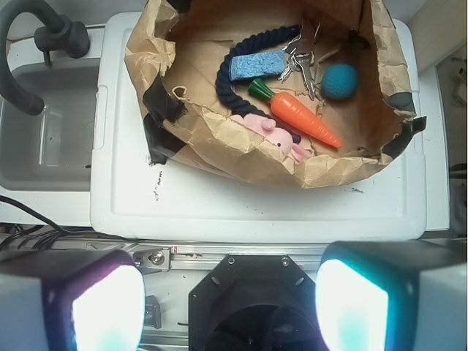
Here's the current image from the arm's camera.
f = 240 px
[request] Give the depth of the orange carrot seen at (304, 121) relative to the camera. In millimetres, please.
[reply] roughly 274 millimetres
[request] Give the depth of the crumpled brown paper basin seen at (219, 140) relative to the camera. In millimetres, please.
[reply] roughly 178 millimetres
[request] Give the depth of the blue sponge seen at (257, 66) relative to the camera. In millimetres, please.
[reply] roughly 274 millimetres
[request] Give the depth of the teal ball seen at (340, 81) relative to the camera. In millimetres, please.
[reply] roughly 265 millimetres
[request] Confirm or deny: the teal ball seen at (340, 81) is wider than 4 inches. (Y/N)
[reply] N
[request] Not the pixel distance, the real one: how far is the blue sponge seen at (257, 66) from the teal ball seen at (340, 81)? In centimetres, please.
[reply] roughly 9.6 centimetres
